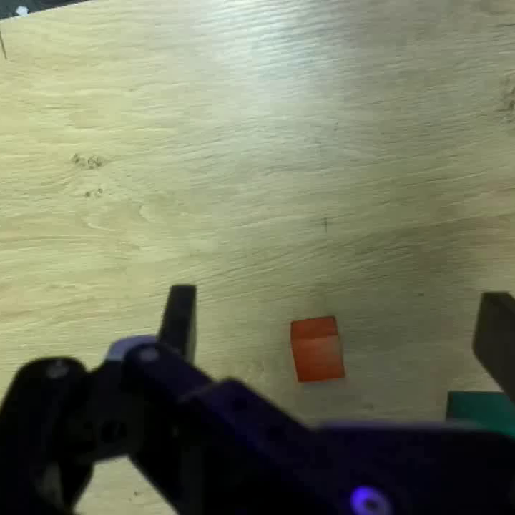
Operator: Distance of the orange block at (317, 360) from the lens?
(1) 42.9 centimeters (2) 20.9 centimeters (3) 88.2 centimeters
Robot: 1
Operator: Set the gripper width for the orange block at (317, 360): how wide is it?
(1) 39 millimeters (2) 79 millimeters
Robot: 1
